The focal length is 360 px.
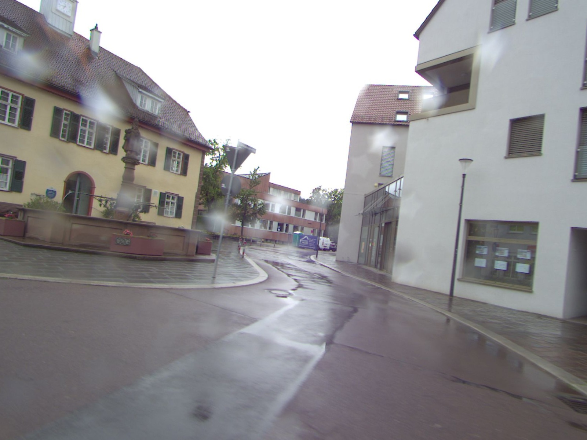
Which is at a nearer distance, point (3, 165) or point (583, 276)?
point (583, 276)

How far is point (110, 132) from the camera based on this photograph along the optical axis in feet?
73.3

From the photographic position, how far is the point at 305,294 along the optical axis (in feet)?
30.6

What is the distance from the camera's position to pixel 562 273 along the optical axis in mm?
11257

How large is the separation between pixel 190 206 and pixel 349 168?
12.7 meters

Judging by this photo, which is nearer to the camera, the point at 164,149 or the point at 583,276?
the point at 583,276

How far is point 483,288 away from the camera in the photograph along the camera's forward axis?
42.7 ft

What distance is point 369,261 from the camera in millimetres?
24628

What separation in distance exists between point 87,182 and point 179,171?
6.18m

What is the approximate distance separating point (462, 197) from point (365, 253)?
12141 mm

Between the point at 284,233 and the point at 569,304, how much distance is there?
181 feet

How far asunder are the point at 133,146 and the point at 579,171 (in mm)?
15648

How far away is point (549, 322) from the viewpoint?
11261 millimetres

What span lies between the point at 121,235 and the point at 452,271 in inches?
469

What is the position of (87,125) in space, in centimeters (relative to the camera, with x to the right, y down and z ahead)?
(-1174, -521, 2121)

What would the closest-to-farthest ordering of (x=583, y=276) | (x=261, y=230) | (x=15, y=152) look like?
(x=583, y=276) < (x=15, y=152) < (x=261, y=230)

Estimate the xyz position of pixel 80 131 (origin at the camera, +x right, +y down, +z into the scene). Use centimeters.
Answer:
(-1197, -478, 2089)

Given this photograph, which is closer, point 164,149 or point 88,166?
point 88,166

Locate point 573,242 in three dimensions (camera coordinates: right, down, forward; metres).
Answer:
(9.00, 0.68, 11.38)

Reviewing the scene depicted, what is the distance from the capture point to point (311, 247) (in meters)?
51.7

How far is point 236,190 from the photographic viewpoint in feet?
32.9

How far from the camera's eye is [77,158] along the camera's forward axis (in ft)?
68.1

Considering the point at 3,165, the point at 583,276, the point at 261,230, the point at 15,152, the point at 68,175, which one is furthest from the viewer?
the point at 261,230
